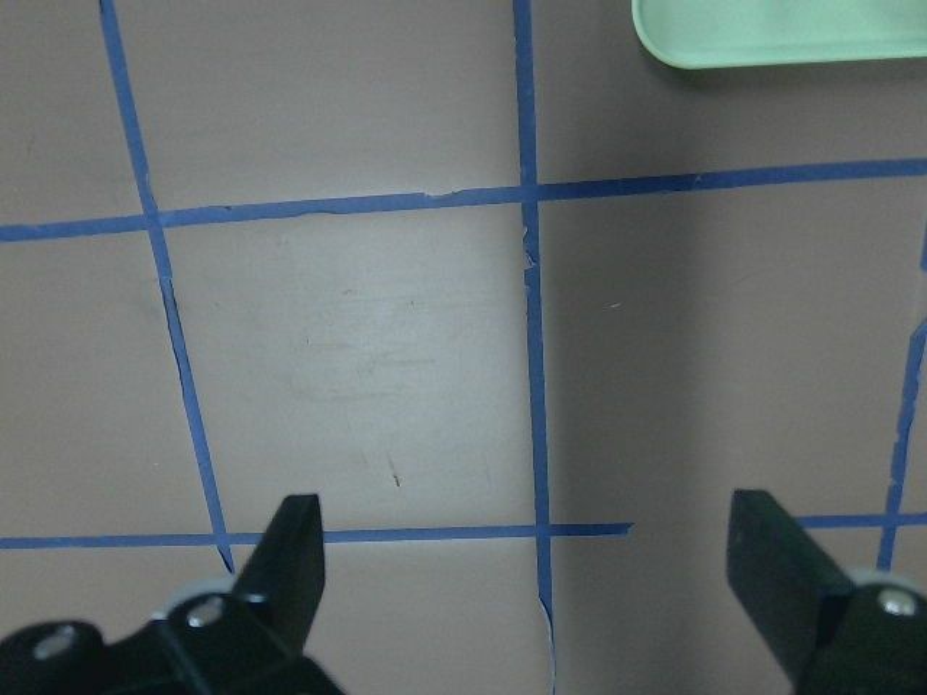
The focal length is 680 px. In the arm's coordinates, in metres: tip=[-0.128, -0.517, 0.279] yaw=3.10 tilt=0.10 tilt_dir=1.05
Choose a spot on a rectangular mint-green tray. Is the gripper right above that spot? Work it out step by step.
Rectangular mint-green tray: at (690, 35)
Spot straight below the gripper: (524, 276)
Gap right in the image ~ 0.092 m
Gap up in the image ~ 0.137 m
Image right, in the arm's axes = (cos(yaw), sin(yaw)) = (cos(3.10), sin(3.10)) = (-0.999, 0.042)
Image up, in the arm's axes = (-sin(yaw), cos(yaw)) = (-0.042, -0.999)
Move = gap right * image right + gap up * image up = 0.092 * (-0.999, 0.042) + 0.137 * (-0.042, -0.999) = (-0.098, -0.133) m
Goal = tip + move = (-0.128, -0.517) + (-0.098, -0.133) = (-0.226, -0.650) m
Length of the move = sqrt((-0.098)**2 + (-0.133)**2) = 0.165 m
Lined up (within 0.02 m)? 0.165 >= 0.02, so no
